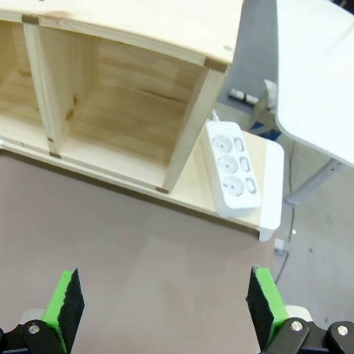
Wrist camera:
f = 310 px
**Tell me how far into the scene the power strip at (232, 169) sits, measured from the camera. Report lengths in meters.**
0.523 meters

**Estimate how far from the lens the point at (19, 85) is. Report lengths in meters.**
0.537 meters

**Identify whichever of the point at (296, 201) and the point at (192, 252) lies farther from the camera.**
the point at (296, 201)

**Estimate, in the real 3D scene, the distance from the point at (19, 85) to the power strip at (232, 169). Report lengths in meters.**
0.439 meters

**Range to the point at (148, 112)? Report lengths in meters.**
0.562 meters

